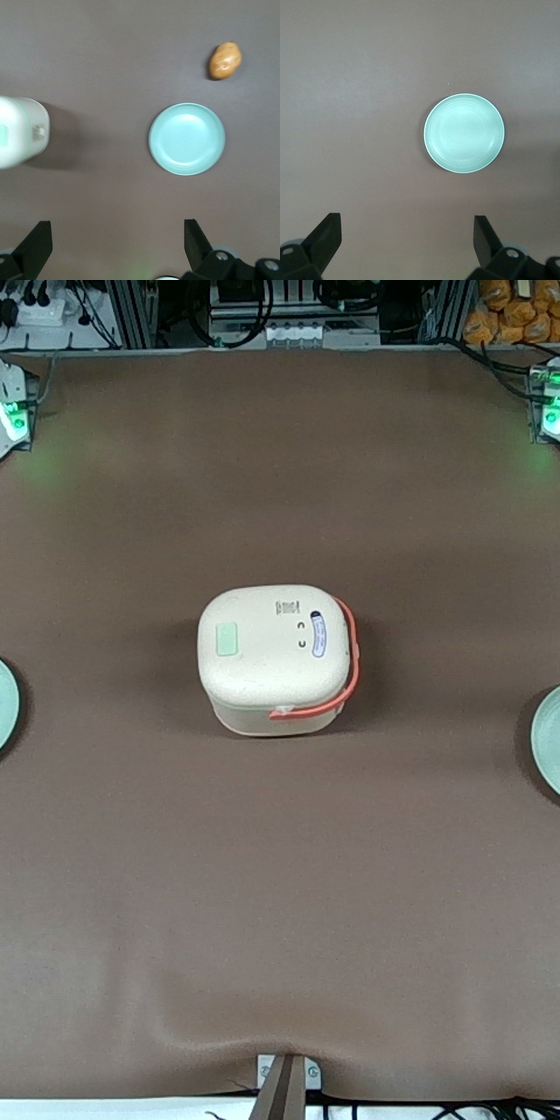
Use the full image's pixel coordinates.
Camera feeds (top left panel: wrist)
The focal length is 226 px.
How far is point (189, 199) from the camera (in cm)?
64.2
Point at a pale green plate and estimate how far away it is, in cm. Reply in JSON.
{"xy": [186, 138], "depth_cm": 60.8}
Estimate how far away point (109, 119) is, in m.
0.621
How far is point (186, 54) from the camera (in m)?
0.581
